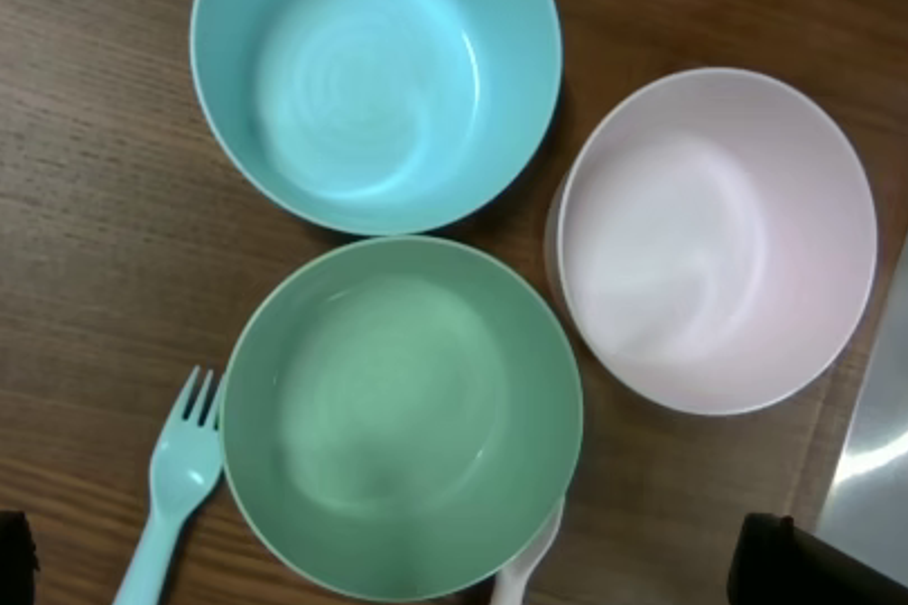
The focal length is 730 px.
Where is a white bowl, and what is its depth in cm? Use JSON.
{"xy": [711, 236], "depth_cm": 29.5}
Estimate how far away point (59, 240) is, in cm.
26.4
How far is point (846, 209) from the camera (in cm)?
26.1
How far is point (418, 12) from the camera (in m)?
0.277
